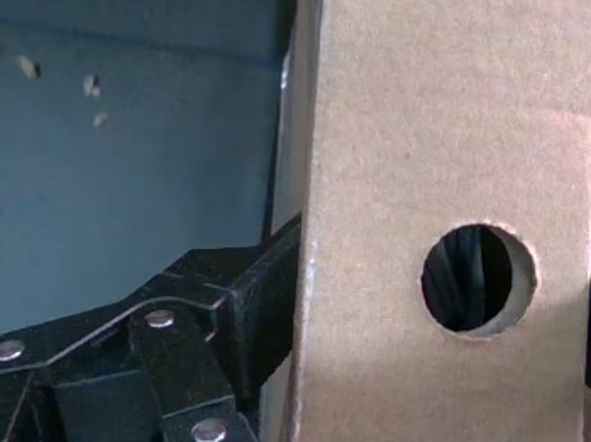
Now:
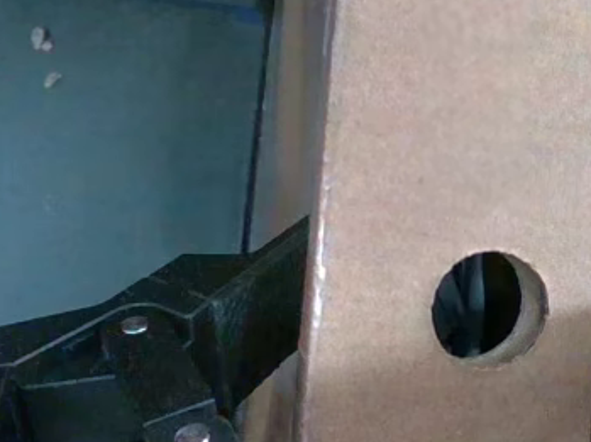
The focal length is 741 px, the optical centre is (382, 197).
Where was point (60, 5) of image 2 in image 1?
[107, 58]
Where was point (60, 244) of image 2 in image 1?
[103, 260]
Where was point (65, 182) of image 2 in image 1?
[109, 206]
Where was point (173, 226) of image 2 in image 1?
[200, 245]
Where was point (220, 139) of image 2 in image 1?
[242, 170]
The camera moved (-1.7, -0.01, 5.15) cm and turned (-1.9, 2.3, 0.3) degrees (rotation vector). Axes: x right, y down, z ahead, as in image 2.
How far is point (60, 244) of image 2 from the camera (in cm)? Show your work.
Same point in image 1: (103, 260)
Lens distortion: small
Corrected for the turn = (103, 260) rotated by (1.9, -2.3, -0.3) degrees = (69, 238)
Parallax in x = 69 - 60 = 9 px, too small to triangulate
Estimated depth ≈ 33.9 cm
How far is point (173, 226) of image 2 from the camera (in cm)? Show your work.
Same point in image 1: (200, 245)
Lens distortion: small
Corrected for the turn = (200, 245) rotated by (1.9, -2.3, -0.3) degrees = (169, 222)
Parallax in x = 169 - 173 = -4 px, too small to triangulate
Estimated depth ≈ 35.4 cm
